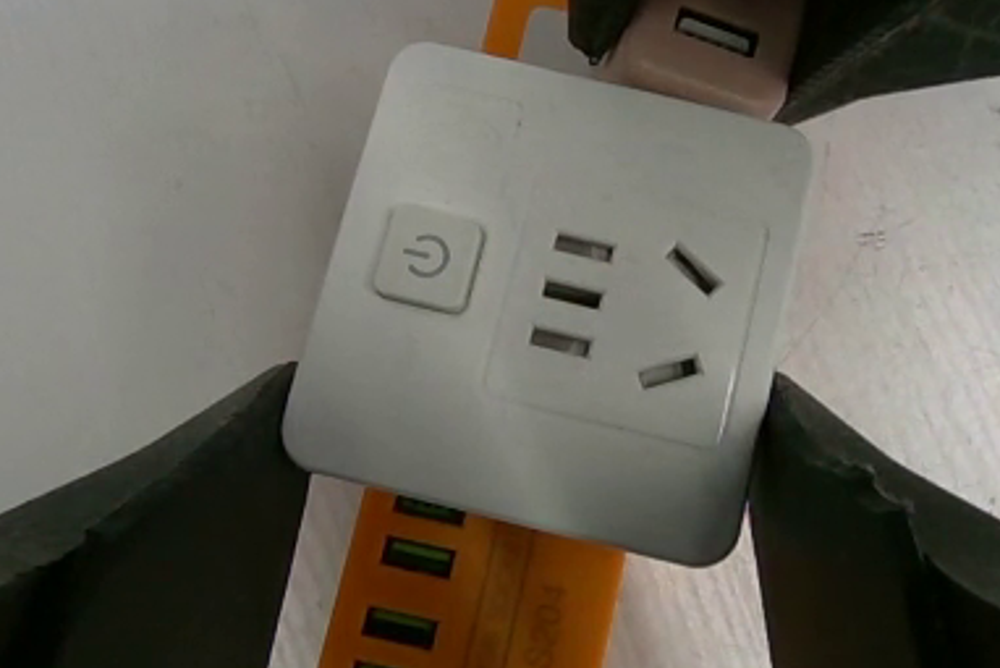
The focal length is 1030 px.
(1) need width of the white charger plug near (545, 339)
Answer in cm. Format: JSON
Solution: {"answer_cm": 5.7}
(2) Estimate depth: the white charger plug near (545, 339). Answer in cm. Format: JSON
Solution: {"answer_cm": 12.9}
